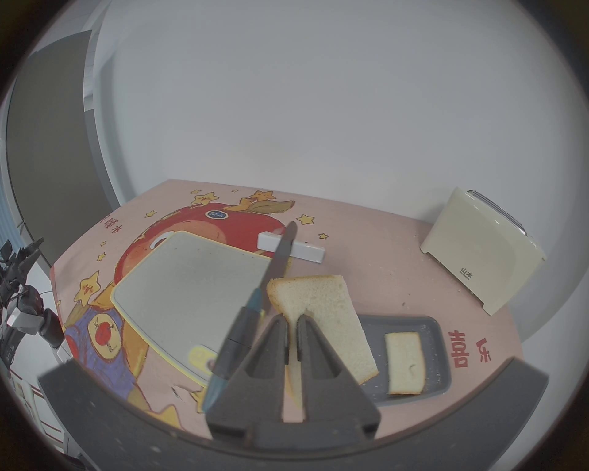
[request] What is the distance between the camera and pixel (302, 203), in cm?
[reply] 43.1
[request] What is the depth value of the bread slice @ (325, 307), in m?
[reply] 0.090
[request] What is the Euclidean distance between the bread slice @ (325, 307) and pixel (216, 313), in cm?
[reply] 16.1
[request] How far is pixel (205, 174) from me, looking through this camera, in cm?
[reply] 51.8
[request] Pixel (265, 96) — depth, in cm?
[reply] 32.9
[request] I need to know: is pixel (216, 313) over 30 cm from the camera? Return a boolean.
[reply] false
